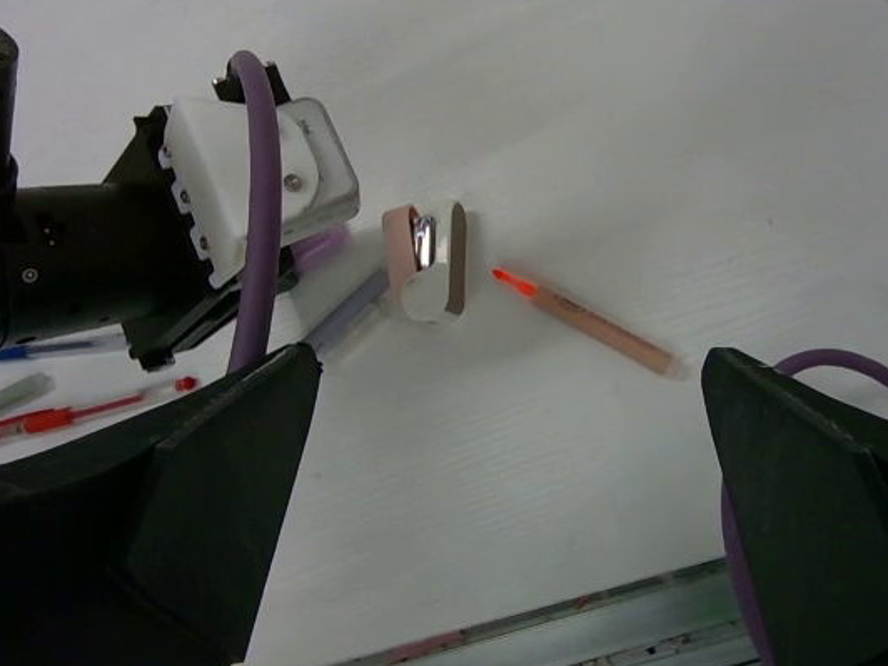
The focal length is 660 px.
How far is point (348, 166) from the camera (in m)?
0.23
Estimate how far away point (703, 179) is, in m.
0.33
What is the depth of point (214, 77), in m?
0.42
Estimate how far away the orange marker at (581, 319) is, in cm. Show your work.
Physical size ~ 10.7 cm
Edge pixels: (493, 273), (682, 372)
Apparent size = sqrt((682 - 493)**2 + (372 - 273)**2) = 213 px
Depth = focal length * physical size / apparent size = 660 * 10.7 / 213 = 33.2 cm
